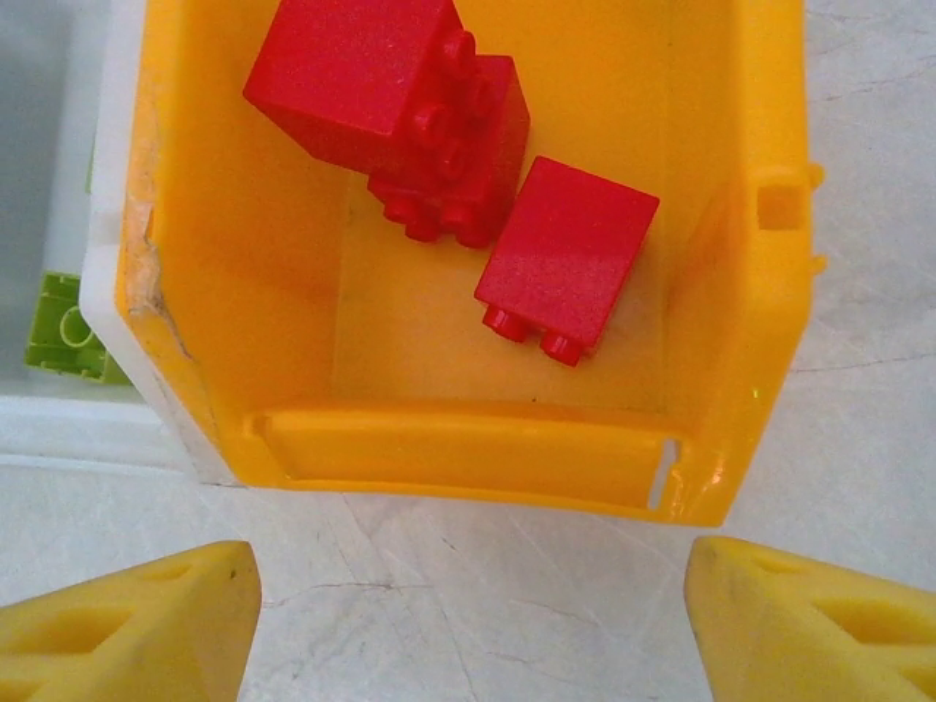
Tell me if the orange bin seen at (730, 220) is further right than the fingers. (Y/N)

Y

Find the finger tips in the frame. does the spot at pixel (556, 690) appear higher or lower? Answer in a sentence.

The spot at pixel (556, 690) is lower in the frame.

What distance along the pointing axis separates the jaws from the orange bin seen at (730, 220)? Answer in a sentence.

I'd say 2.5 centimeters.

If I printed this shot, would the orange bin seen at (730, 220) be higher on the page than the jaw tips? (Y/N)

Y.

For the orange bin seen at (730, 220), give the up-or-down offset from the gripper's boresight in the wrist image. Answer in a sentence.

Move 5.1 centimeters up.

